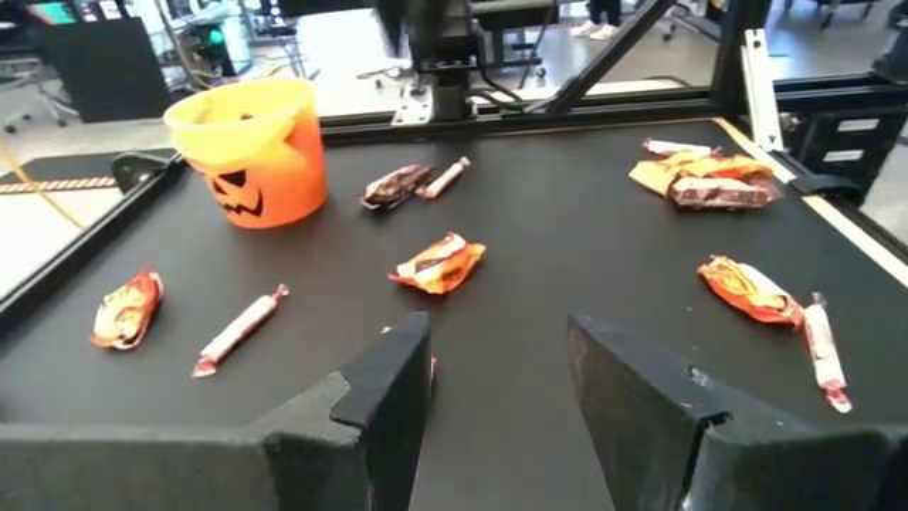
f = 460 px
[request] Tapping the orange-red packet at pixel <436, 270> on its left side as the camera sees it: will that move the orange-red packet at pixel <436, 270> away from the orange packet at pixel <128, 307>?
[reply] yes
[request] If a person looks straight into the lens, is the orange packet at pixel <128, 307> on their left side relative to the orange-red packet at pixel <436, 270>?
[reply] no
